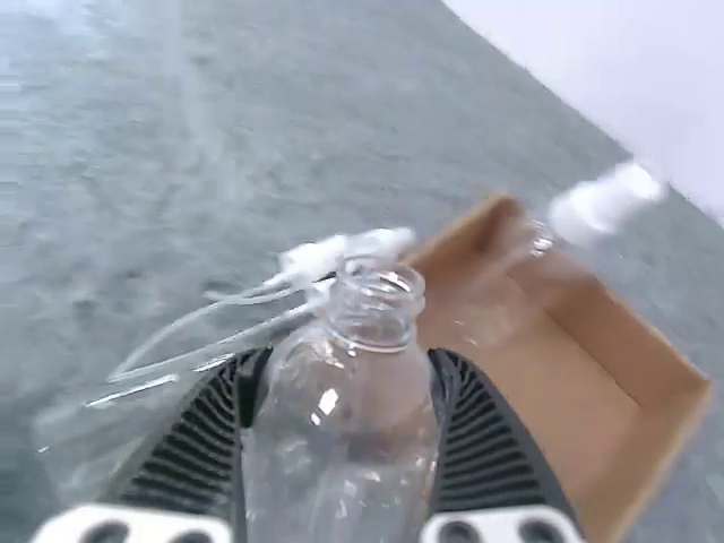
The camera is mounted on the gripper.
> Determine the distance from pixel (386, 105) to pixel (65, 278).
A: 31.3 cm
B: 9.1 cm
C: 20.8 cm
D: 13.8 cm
A
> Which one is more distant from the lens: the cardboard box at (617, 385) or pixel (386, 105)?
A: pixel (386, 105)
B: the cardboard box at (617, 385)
A
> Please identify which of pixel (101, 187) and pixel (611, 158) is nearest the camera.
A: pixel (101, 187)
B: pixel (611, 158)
A
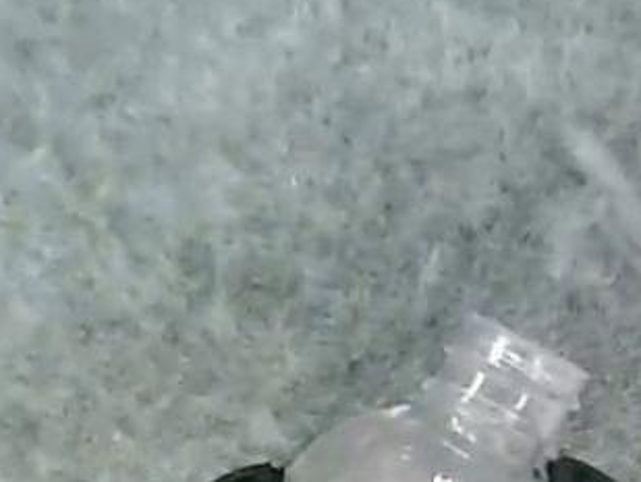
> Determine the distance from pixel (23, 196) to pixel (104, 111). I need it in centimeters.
1.5 cm
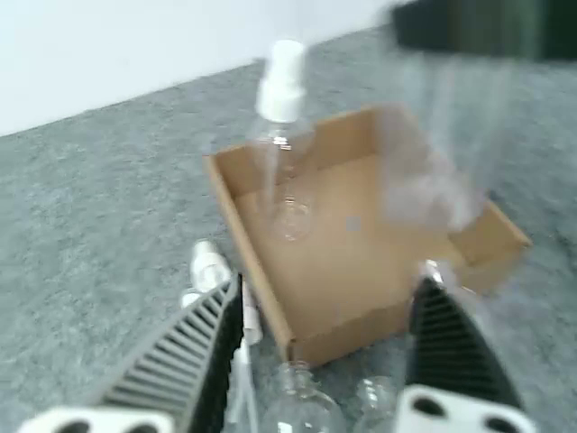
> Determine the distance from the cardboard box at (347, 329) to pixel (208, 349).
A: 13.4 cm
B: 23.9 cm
A
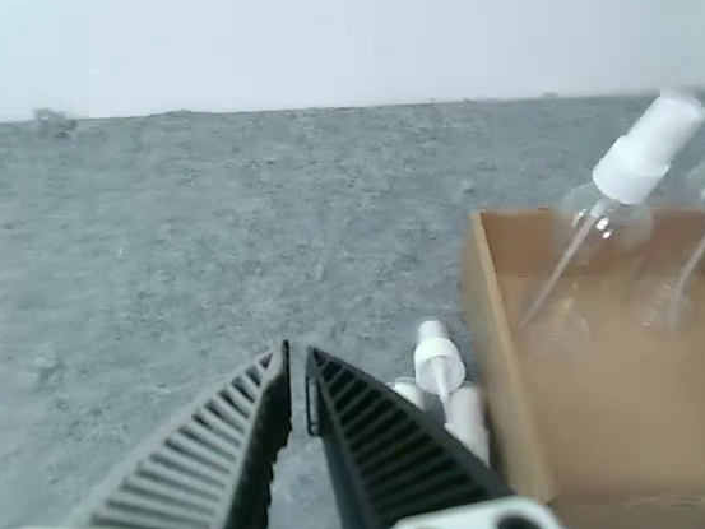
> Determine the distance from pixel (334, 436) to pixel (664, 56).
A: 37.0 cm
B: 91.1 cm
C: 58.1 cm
C
